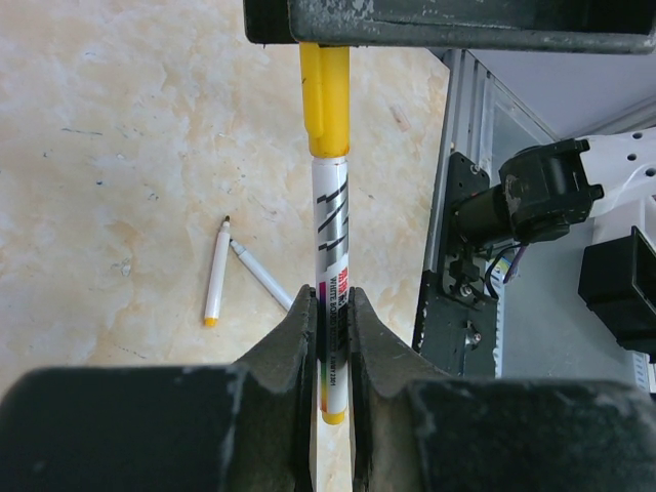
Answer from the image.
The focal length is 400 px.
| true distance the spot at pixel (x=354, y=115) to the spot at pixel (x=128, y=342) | 12.5 inches |
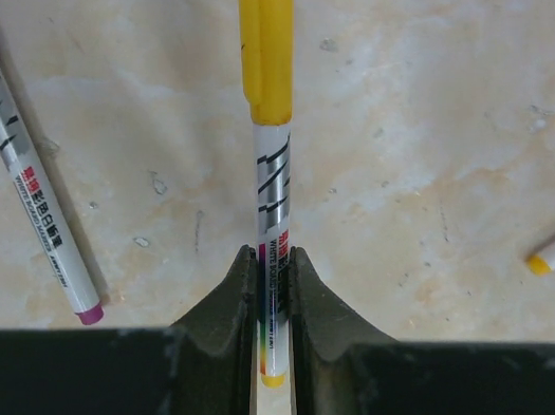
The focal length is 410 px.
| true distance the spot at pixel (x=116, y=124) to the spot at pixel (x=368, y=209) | 4.0 inches |
